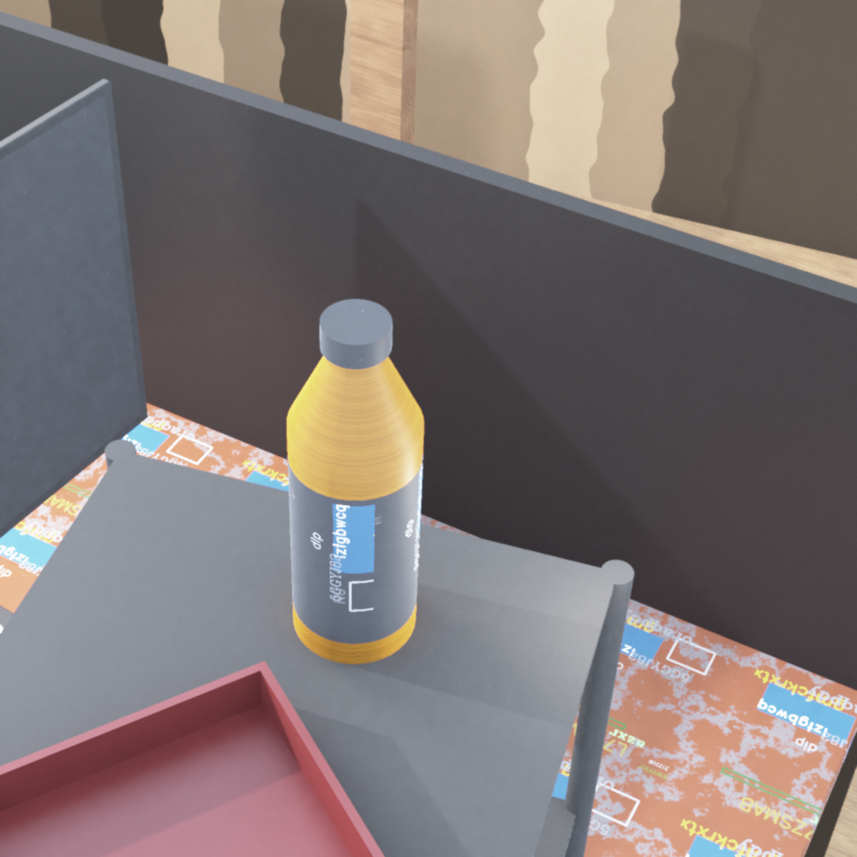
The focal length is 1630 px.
The bottle near (355,492) appears at a camera distance of 0.7 m.
Pixel (760,434) appears at a camera distance of 1.4 m.
Pixel (104,464) appears at a camera distance of 1.7 m.
Pixel (136,438) appears at a camera distance of 1.8 m.
Pixel (630,433) appears at a camera distance of 1.5 m.
Pixel (49,488) appears at a camera distance of 1.5 m.
From the lens, pixel (564,572) is about 0.8 m away.
